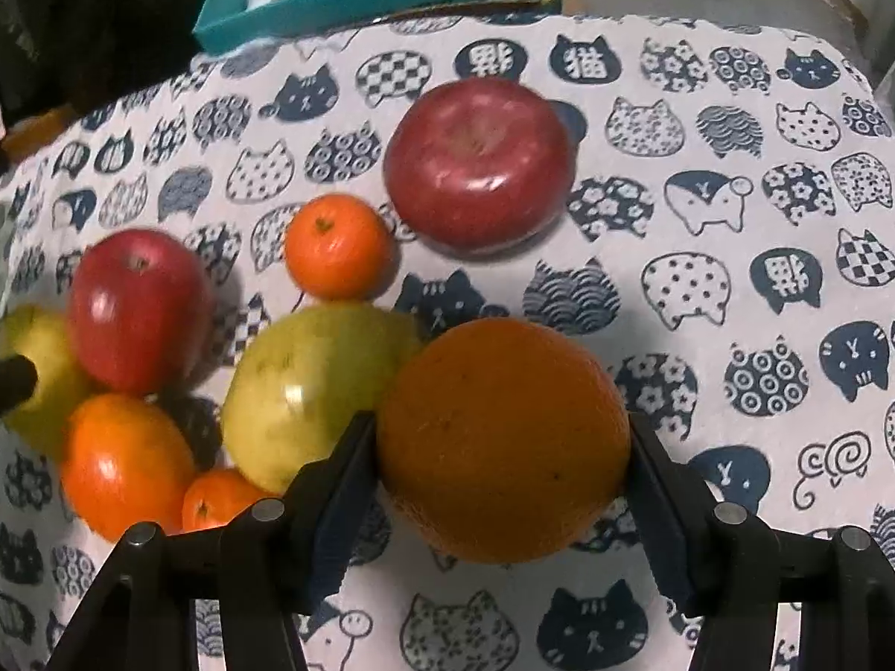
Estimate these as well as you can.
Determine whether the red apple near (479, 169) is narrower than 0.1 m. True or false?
true
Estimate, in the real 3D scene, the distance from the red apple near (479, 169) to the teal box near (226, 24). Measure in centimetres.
34.6 cm
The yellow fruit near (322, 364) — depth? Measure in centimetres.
12.7 cm
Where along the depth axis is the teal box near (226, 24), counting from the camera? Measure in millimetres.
299 mm
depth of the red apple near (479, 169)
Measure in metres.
0.149 m
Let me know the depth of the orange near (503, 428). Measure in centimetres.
9.1 cm
